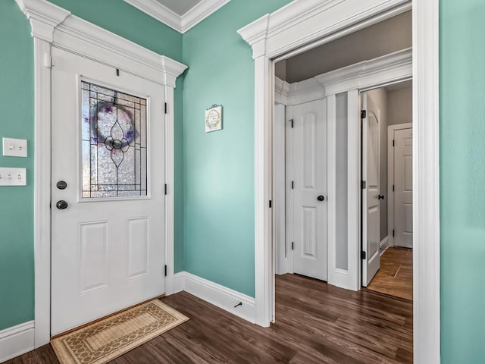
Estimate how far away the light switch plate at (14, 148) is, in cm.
163.2
